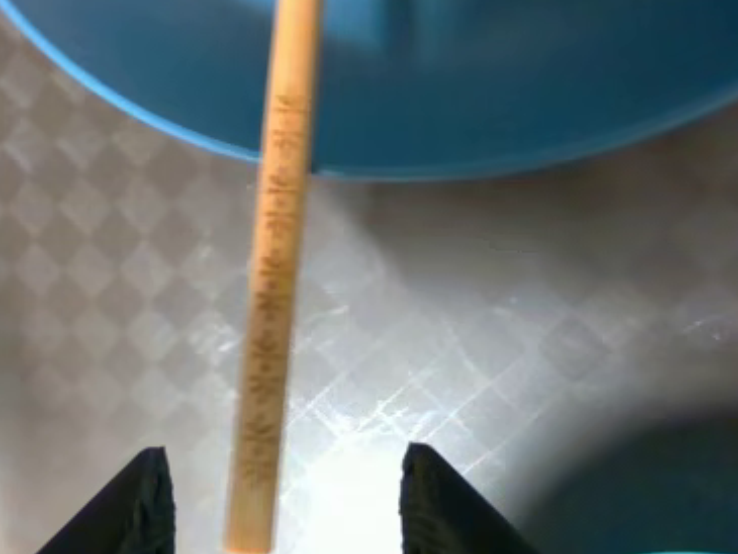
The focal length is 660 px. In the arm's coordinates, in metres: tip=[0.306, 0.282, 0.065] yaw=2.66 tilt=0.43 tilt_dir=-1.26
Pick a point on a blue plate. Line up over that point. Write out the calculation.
Blue plate: pixel (546, 25)
Where the gripper would land: (280, 489)
Offset right in the picture: about 0.037 m
Offset up in the picture: about 0.078 m
Picture right, in the arm's axes = (cos(yaw), sin(yaw)) = (cos(2.66), sin(2.66)) = (-0.886, 0.463)
Picture up, in the arm's axes = (-sin(yaw), cos(yaw)) = (-0.463, -0.886)
Move = offset right * picture right + offset up * picture up = 0.037 * (-0.886, 0.463) + 0.078 * (-0.463, -0.886) = (-0.069, -0.052) m
Target = tip + move = (0.306, 0.282) + (-0.069, -0.052) = (0.237, 0.230) m
Length of the move = sqrt((-0.069)^2 + (-0.052)^2) = 0.086 m
Lined up already (within 0.02 m)? 0.086 >= 0.02, so no
